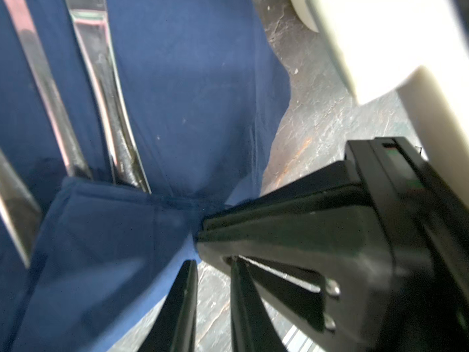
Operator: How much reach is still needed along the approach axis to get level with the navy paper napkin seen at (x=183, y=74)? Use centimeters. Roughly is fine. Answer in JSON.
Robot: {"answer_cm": 4}
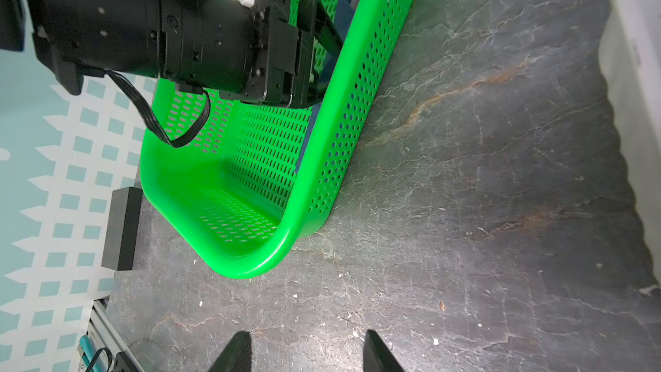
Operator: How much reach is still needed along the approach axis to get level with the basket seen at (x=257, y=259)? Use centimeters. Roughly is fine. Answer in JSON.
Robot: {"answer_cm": 8}
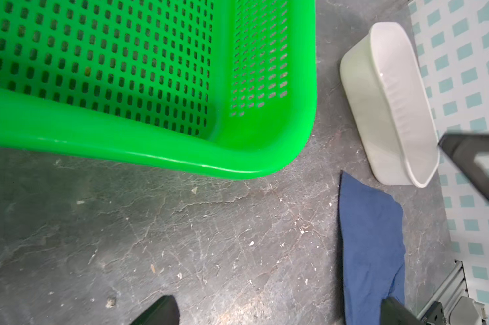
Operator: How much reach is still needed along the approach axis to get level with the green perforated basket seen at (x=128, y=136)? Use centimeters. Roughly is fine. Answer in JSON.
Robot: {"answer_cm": 3}
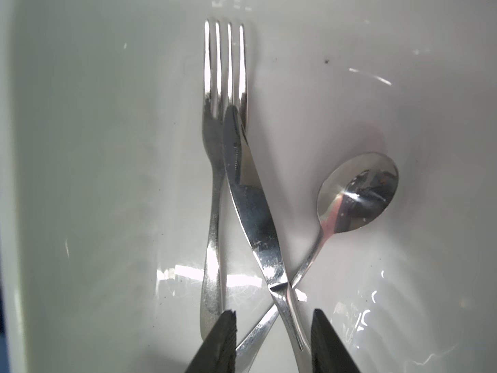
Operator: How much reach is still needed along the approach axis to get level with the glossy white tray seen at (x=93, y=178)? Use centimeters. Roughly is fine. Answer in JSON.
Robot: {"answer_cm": 2}
